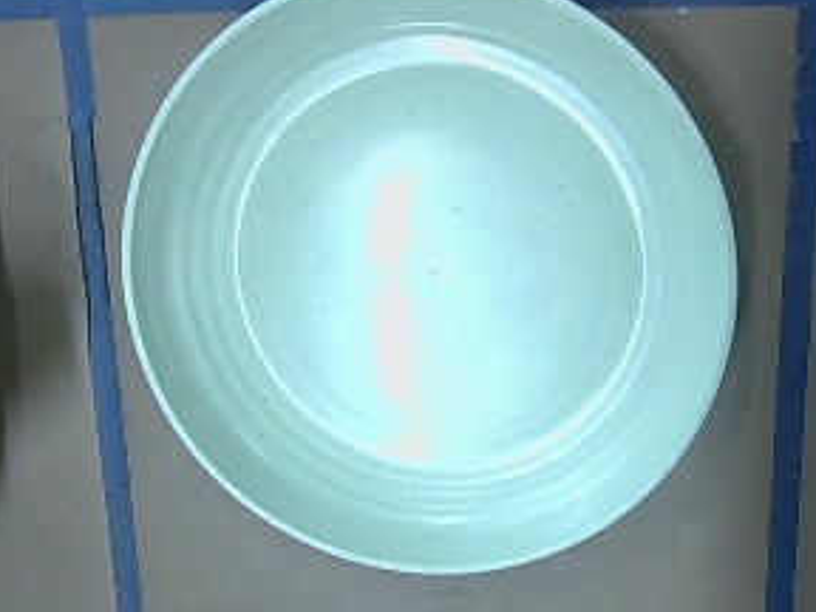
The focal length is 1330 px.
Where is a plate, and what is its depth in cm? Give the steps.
Position in the image: (429, 245)
Opposite edges: (123, 269), (735, 269)
Apparent span = 735 − 123 = 612 px
True span ≈ 19.7 cm
Distance = focal length × true span / apparent span = 1330 × 19.7 / 612 = 42.8 cm
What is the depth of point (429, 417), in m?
0.454
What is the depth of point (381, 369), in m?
0.450
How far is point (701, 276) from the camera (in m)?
0.421
